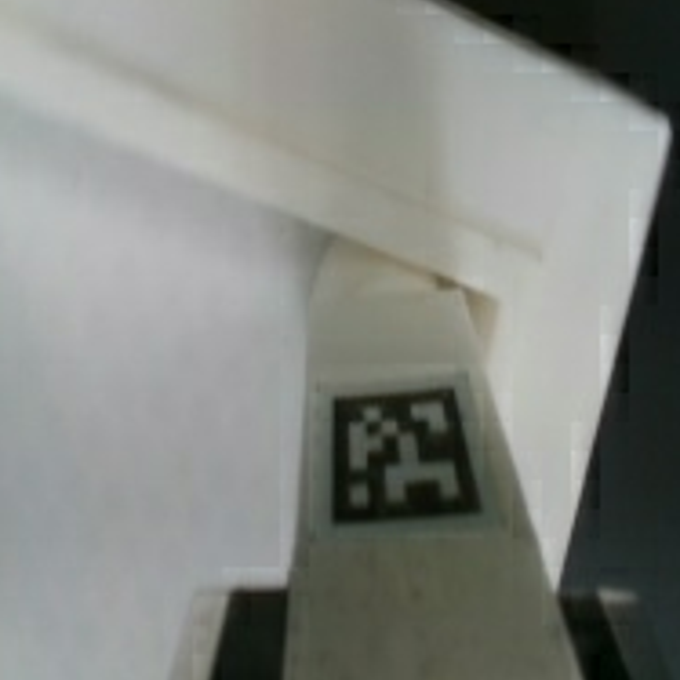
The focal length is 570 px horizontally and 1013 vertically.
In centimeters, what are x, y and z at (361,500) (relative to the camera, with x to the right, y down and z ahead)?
(0.3, 1.2, 7.6)

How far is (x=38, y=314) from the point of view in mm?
142

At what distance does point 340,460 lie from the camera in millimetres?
81

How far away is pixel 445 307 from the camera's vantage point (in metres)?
0.114

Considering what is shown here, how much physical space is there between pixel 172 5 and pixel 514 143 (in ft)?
0.215

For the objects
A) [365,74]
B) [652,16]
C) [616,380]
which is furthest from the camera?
[616,380]

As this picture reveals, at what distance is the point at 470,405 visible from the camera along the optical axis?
3.34 inches

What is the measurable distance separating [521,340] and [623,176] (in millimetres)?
27

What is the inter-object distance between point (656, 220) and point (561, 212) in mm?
50

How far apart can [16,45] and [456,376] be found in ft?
0.276

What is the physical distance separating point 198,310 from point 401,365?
0.069 metres

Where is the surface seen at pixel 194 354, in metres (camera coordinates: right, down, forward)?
(-0.036, 0.002, 0.147)

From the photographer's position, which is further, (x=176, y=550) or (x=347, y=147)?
(x=176, y=550)

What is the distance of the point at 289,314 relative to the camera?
145mm

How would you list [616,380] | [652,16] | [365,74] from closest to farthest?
[365,74], [652,16], [616,380]

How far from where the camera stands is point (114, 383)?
0.483 ft

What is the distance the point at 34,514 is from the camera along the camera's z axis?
0.507 feet

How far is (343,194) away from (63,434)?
0.084 metres

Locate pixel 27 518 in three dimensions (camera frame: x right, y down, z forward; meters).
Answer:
(-0.081, 0.026, 0.154)

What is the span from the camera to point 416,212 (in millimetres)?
114

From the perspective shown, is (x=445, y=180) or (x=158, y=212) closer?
(x=445, y=180)

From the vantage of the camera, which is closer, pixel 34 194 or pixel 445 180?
pixel 445 180

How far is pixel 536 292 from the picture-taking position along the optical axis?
11.9 centimetres
